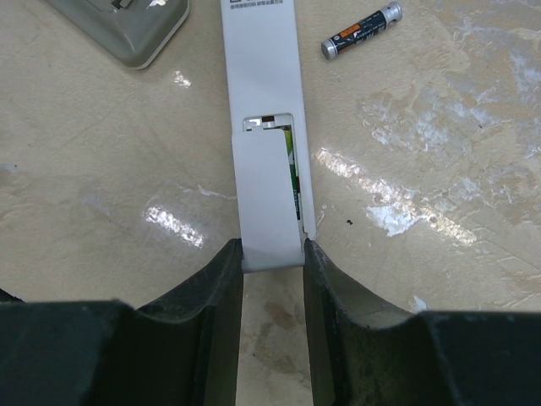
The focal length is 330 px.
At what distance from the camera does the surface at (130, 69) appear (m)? Close to 0.180 meters.
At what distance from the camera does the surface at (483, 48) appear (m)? Close to 0.171 meters.
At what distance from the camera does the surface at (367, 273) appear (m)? Close to 0.174 meters.
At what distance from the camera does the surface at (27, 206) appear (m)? Close to 0.183 meters.
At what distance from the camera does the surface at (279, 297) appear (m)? Close to 0.176 meters.
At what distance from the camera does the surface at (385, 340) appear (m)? Close to 0.042 meters.
